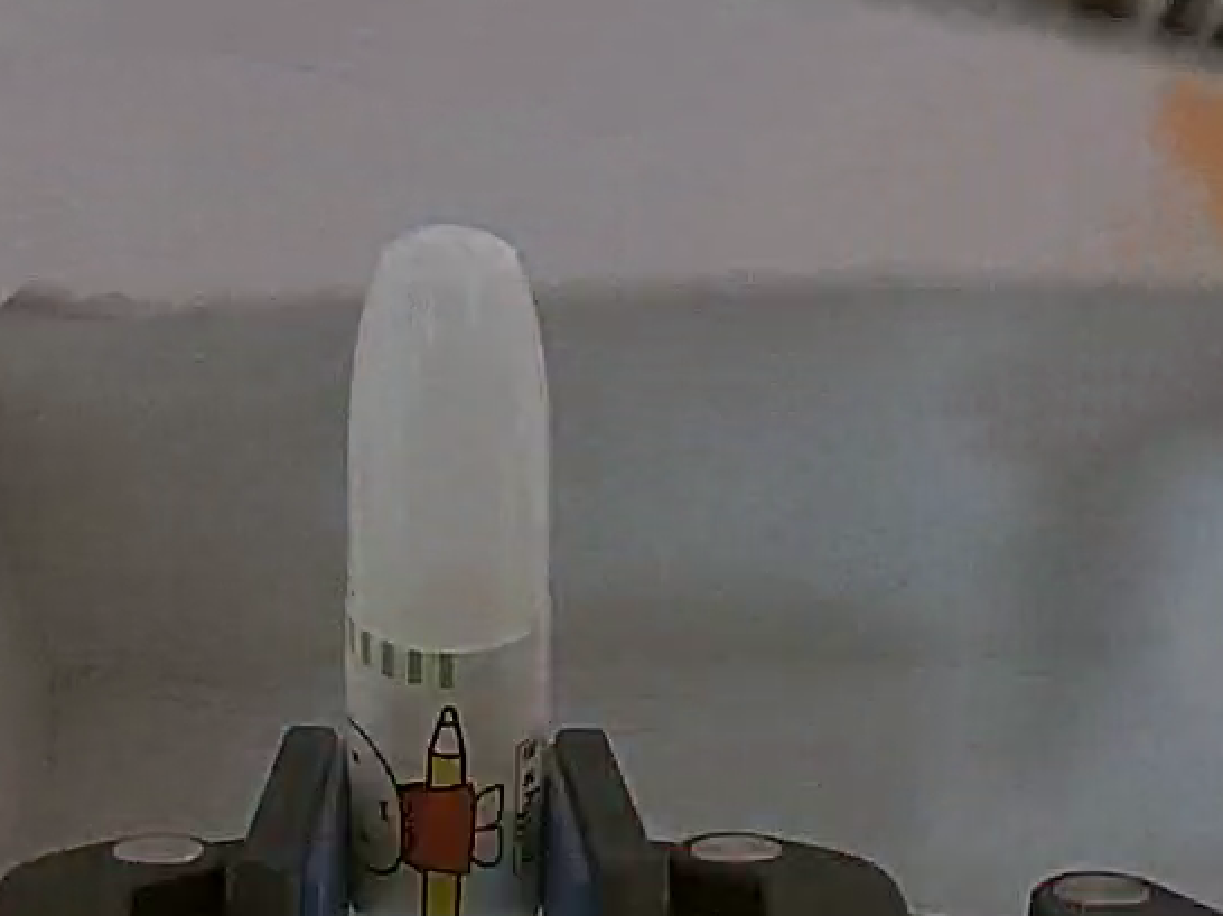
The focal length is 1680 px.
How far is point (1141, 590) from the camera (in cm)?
33.5
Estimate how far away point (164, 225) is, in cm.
46.3
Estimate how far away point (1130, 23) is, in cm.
109.9
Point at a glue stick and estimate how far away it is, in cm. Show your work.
Location: (453, 357)
Opposite edges: (347, 730), (544, 737)
Size in pixels = √((544 − 347)² + (737 − 730)²) = 197 px
True size ≈ 1.6 cm
Distance = focal length × true size ÷ size in pixels = 1680 × 1.6 ÷ 197 = 13.6 cm
